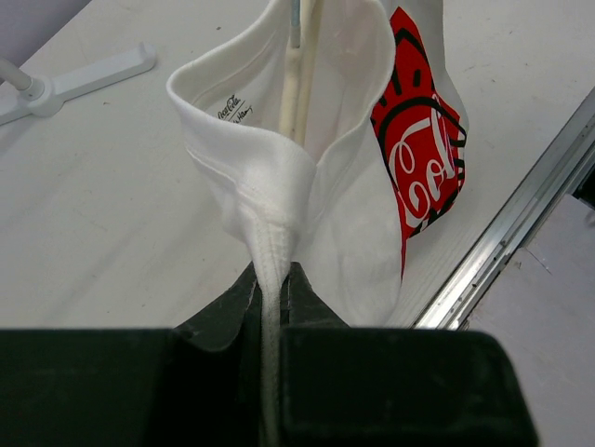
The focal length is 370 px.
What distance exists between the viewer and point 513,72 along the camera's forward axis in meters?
0.492

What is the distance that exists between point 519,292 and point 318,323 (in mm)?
428

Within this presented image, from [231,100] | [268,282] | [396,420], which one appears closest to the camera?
[396,420]

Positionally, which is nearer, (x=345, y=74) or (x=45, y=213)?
(x=345, y=74)

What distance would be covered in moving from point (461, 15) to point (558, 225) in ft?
1.068

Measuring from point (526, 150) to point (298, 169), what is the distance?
0.459 metres

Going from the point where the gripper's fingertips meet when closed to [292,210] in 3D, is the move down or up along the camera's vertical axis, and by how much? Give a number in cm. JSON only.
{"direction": "up", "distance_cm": 2.2}

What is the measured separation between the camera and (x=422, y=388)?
0.103 feet

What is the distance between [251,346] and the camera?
0.085m

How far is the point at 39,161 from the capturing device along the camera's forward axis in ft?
1.741

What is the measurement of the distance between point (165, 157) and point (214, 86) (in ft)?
1.220

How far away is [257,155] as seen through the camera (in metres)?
0.129

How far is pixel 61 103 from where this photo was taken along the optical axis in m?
0.547

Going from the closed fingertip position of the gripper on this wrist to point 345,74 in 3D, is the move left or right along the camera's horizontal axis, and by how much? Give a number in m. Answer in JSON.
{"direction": "right", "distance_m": 0.035}

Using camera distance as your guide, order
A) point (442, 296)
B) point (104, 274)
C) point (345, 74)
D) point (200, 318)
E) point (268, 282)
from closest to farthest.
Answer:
point (200, 318) → point (268, 282) → point (345, 74) → point (442, 296) → point (104, 274)

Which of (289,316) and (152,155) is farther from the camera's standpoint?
(152,155)

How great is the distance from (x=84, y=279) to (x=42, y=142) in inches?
8.89

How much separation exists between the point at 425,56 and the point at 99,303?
0.465 m

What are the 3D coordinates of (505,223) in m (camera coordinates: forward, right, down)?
(0.444, 0.263, -0.004)

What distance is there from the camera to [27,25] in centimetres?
56.0

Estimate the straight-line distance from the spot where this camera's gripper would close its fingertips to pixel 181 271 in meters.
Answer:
0.348

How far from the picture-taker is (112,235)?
49.0 centimetres

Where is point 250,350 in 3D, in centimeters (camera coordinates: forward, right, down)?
(8.4, -0.9, 2.8)

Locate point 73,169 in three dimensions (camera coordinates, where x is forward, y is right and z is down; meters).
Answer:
(0.522, -0.312, -0.082)

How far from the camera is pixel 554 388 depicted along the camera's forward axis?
1.289 ft

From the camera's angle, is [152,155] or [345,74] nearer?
[345,74]

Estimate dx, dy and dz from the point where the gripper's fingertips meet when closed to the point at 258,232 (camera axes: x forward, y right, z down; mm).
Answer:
(-28, -5, -15)
